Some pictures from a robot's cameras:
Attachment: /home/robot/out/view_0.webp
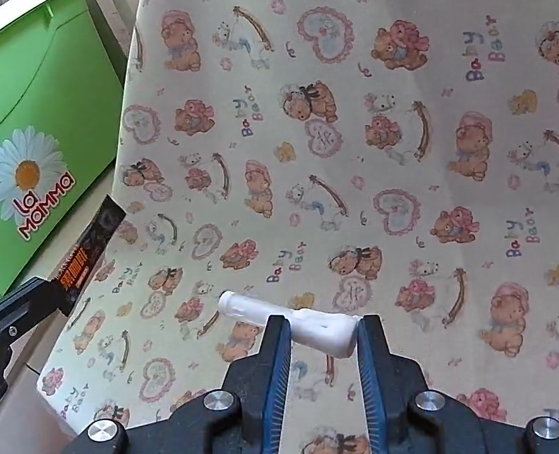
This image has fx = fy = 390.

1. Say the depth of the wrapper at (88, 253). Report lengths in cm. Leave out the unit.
21.0
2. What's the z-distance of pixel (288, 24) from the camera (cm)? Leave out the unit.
21.1
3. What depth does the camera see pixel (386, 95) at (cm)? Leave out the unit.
21.6
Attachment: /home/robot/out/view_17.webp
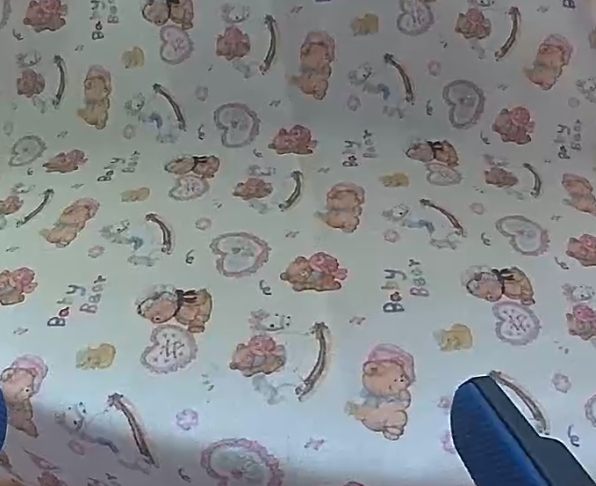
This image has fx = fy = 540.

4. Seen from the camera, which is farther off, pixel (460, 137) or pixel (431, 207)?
pixel (460, 137)
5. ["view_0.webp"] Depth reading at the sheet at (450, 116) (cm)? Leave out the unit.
20.8
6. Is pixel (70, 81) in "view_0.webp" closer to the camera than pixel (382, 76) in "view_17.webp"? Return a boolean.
False
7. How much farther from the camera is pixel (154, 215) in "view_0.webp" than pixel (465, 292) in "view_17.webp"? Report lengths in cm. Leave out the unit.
9.9
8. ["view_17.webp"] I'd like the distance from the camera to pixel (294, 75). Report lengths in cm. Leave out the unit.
36.0
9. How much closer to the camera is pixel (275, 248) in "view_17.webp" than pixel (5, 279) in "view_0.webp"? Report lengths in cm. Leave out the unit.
8.3
